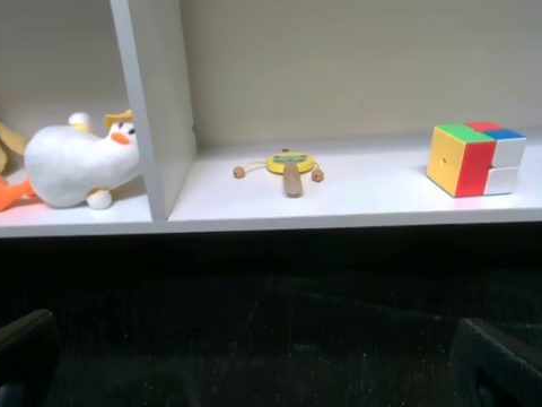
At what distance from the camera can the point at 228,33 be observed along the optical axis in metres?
0.426

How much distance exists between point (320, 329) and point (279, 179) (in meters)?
0.152

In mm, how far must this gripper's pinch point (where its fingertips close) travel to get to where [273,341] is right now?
224

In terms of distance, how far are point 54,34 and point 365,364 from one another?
45.7 cm

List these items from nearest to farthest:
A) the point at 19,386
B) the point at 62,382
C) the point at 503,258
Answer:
the point at 19,386 → the point at 62,382 → the point at 503,258

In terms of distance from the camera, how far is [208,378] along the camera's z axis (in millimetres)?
276

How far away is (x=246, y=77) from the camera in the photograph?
0.452 metres

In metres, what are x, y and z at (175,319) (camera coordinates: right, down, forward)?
(-0.087, 0.106, 0.329)

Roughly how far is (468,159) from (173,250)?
31.0cm

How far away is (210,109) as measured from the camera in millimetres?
467

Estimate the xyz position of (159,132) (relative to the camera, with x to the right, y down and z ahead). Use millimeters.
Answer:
(-93, -59, 302)

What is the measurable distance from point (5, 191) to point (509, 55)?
1.882 feet

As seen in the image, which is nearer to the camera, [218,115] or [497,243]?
[497,243]

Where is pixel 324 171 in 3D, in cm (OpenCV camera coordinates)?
(5.6, -3.4, 40.0)

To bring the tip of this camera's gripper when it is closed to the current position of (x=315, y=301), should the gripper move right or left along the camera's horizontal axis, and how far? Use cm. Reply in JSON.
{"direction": "right", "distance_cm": 5.0}

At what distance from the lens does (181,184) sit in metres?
0.368

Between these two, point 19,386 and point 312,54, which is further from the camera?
point 312,54

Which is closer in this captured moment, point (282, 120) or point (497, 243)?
point (497, 243)

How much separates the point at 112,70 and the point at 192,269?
250 mm

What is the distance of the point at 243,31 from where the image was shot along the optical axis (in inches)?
16.79

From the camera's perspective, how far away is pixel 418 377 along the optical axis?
0.276m

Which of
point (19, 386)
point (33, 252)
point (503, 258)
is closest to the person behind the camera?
point (19, 386)

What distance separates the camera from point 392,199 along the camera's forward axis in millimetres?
337

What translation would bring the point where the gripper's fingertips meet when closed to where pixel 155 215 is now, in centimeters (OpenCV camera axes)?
(-9.0, -2.1, 21.1)

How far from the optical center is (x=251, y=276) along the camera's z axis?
1.251 ft

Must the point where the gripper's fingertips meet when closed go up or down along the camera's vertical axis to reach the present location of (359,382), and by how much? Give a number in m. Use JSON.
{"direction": "down", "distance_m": 0.098}

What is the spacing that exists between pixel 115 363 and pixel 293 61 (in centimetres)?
37.1
